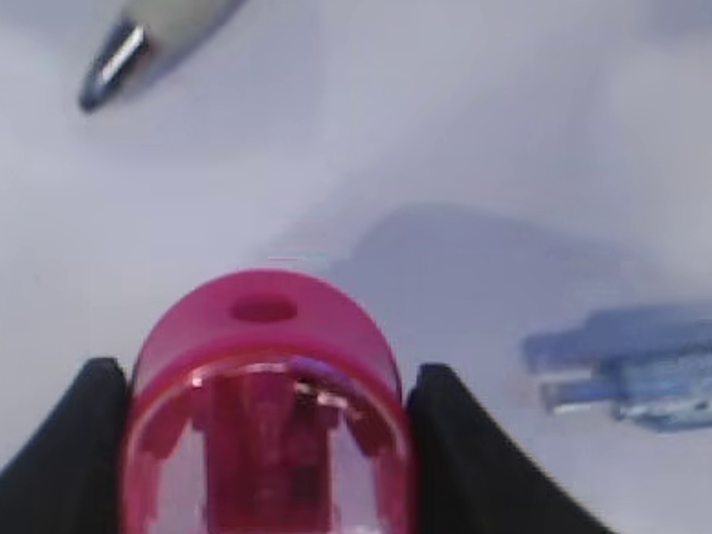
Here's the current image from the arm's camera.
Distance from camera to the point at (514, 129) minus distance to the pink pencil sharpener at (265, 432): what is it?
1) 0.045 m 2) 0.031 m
1)
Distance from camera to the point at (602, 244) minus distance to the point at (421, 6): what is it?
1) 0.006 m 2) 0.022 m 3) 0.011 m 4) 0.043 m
2)
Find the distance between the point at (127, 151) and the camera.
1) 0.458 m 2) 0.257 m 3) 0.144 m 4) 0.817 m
3)
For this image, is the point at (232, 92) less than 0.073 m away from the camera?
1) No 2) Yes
1)
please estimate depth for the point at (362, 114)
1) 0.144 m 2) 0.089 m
1)
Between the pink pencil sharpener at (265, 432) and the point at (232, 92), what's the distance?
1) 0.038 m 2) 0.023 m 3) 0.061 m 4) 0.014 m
3)
